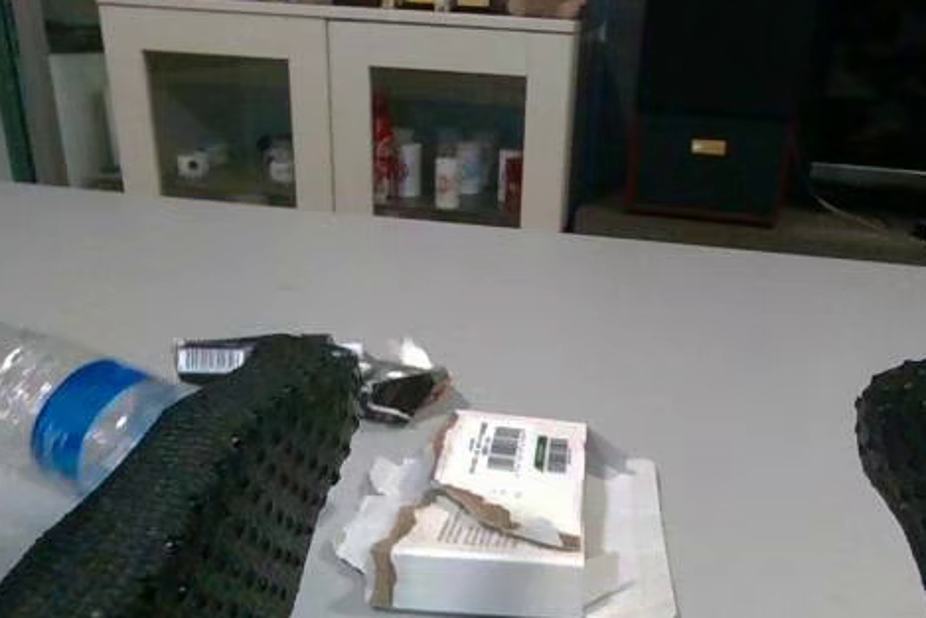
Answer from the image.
| width (the torn box at 459,534) (inches) | 5 |
| the torn box at 459,534 camera depth (inches) | 11 |
